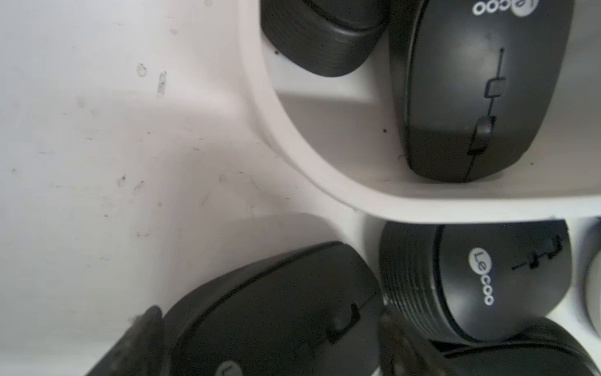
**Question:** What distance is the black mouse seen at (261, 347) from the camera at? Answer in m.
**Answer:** 0.102 metres

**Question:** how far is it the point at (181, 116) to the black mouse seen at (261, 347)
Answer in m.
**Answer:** 0.095 metres

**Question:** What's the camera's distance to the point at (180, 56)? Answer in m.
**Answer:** 0.122 metres

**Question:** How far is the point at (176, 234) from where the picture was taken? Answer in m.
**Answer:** 0.122 metres

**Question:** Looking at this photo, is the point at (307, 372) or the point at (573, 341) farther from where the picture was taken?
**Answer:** the point at (573, 341)

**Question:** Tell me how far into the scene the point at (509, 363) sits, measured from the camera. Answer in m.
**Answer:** 0.131 metres

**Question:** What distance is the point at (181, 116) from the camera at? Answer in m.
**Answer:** 0.122 metres

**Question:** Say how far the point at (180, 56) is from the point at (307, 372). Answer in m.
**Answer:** 0.134 metres

